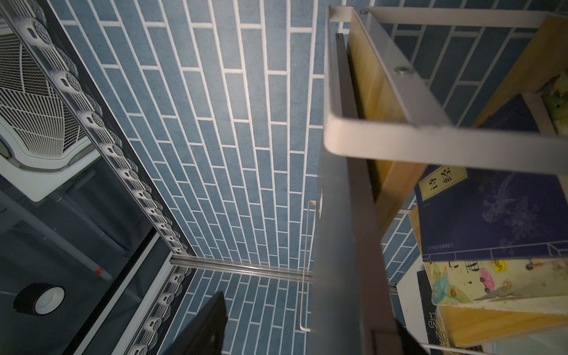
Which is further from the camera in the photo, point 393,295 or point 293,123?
point 393,295

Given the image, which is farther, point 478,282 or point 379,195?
point 478,282

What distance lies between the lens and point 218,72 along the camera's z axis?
1.280 ft

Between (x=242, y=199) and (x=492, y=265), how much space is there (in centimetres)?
53.9

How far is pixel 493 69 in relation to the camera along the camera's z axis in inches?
12.84

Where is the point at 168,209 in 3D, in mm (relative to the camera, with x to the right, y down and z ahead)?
(-394, 81, 666)

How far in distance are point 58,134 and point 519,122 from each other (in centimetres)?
182.6

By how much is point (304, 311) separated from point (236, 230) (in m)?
0.394

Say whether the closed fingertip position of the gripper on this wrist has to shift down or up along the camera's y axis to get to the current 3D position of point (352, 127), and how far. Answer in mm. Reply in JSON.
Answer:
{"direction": "up", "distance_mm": 67}

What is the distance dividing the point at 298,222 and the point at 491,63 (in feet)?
1.755

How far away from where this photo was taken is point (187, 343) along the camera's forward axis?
65mm

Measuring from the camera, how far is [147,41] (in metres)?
0.368

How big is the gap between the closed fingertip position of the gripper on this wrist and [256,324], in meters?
0.770

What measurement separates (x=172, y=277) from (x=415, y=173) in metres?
0.950

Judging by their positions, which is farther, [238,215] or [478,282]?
[238,215]

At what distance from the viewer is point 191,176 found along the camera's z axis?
1.890ft

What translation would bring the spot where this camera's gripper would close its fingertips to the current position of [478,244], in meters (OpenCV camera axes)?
(0.211, 0.011, 0.125)

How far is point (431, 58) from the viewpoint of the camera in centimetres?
32.8

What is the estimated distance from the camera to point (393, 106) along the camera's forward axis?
7.3 centimetres

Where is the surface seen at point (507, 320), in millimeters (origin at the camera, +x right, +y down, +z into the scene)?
(219, 127, 197)

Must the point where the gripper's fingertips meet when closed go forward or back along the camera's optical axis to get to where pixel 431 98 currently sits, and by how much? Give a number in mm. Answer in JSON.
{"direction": "back", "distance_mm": 27}

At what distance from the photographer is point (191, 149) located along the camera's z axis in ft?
1.709

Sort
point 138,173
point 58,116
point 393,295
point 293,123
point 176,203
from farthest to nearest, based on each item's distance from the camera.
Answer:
point 58,116 > point 393,295 > point 176,203 > point 138,173 > point 293,123

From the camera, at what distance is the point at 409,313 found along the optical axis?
2.173 feet

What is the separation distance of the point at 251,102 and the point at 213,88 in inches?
3.26

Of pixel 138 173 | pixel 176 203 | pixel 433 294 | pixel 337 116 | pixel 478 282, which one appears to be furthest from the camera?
pixel 176 203

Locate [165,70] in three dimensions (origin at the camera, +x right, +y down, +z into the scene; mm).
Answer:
(-244, -212, 401)
